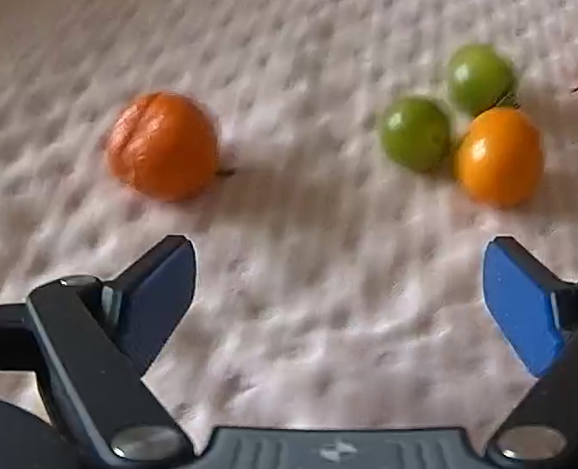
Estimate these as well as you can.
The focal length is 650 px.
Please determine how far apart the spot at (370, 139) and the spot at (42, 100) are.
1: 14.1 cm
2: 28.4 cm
1: 14.1 cm
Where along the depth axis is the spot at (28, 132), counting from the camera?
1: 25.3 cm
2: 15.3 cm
1: 25.3 cm
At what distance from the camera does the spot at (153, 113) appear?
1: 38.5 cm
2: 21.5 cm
2: 21.5 cm
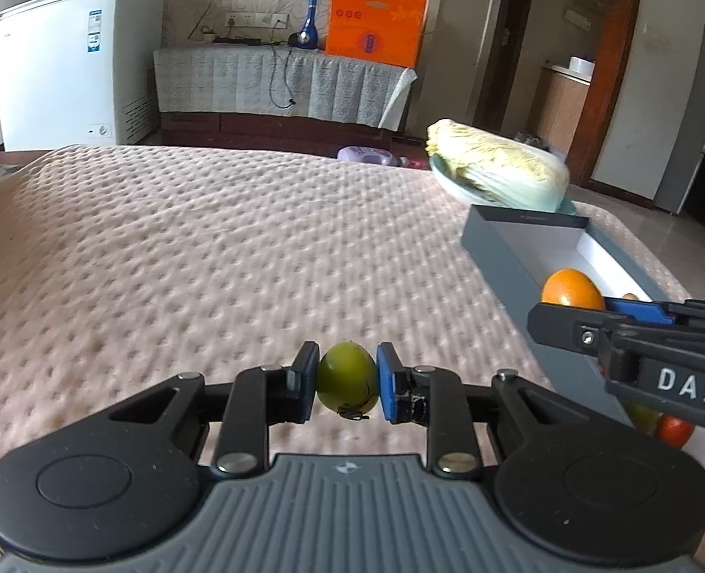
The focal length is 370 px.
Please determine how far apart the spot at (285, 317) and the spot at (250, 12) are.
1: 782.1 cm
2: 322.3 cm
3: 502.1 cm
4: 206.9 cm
4: 206.9 cm
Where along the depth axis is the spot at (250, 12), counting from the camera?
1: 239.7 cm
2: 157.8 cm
2: 157.8 cm
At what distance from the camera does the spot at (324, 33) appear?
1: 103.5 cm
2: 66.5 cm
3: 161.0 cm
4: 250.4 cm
3: 161.0 cm
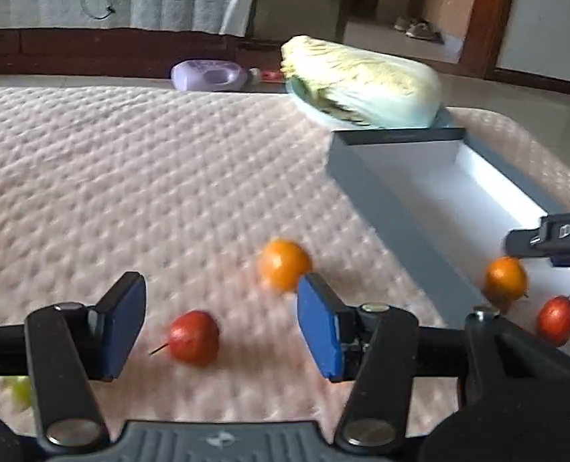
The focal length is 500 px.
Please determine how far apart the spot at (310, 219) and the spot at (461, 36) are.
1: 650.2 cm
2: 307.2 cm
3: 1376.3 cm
2: 307.2 cm
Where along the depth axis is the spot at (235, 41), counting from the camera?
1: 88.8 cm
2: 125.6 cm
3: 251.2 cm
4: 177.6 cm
4: 177.6 cm
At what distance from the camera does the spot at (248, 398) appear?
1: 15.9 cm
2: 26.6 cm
2: 26.6 cm
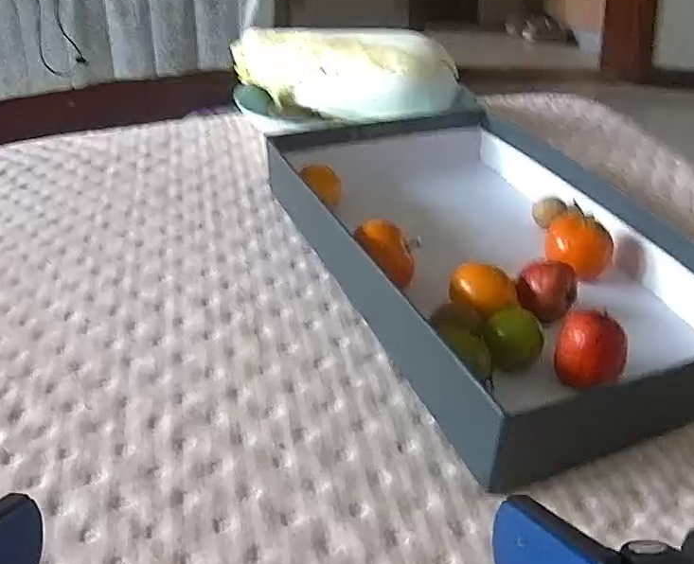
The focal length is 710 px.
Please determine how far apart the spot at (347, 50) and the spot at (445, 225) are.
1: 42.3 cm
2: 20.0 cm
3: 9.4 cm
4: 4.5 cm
2: 20.0 cm
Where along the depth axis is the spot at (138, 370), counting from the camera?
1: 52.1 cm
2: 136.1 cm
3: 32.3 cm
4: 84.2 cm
3: 32.3 cm
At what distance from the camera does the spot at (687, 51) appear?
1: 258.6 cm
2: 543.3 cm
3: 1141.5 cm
1: 258.6 cm
